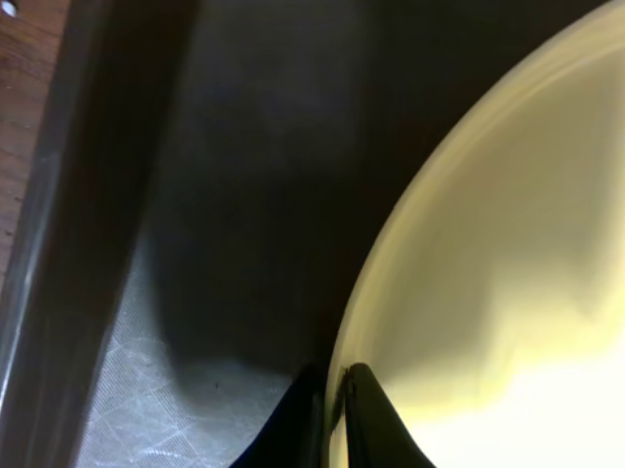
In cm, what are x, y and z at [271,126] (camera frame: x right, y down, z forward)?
(-0.8, -2.2, 8.7)

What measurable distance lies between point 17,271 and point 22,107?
33mm

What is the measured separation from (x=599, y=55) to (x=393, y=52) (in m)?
0.05

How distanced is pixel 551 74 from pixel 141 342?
4.27 inches

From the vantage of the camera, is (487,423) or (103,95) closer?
(103,95)

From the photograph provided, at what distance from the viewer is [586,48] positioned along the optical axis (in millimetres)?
89

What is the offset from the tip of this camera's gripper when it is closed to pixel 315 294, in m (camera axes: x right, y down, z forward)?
(-0.004, -0.020, 0.001)

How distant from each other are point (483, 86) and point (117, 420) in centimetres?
11.1

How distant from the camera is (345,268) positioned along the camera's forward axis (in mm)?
95

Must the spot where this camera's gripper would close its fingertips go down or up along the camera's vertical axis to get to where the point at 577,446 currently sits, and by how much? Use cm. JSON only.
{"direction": "down", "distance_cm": 2.4}

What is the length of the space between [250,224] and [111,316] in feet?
0.12

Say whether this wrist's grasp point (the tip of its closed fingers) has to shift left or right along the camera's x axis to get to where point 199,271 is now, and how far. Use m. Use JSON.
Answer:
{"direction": "left", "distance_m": 0.029}

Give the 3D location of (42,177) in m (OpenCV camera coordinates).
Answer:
(-0.053, -0.011, 0.086)

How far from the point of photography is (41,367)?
0.09m

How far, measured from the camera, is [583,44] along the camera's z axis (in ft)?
0.29

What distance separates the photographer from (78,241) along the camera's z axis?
89 mm

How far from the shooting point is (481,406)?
105 millimetres

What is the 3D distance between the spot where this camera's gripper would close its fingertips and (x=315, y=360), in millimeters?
7

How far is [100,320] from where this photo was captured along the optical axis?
9.3cm

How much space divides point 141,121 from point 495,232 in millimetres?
80

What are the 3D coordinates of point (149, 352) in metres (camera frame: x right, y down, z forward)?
(-0.036, 0.027, 0.096)

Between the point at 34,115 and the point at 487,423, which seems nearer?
the point at 34,115

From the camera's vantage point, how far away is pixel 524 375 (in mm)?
104

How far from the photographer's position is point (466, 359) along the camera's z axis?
102 mm
